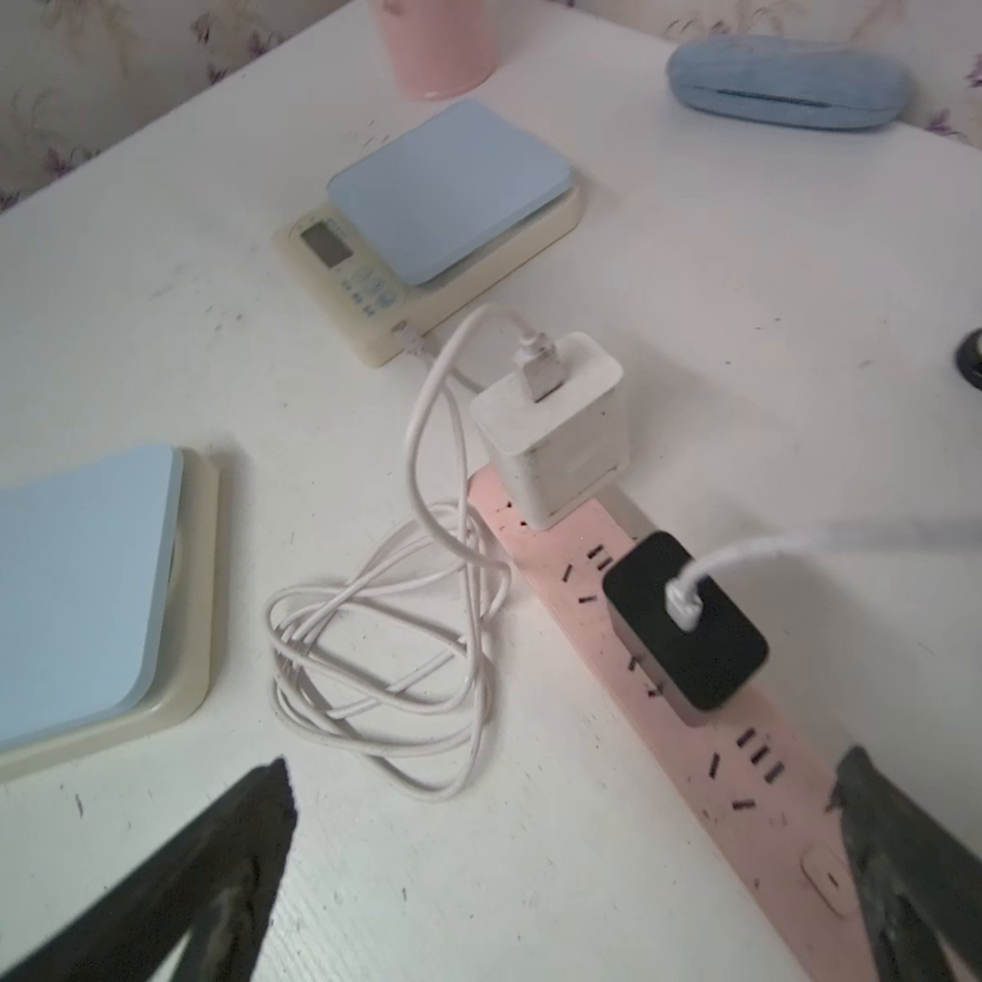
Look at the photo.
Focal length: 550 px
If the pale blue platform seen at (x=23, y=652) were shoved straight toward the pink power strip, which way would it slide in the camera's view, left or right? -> right
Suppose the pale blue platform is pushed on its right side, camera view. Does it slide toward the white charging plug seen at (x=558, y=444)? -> no
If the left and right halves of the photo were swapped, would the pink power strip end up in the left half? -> yes
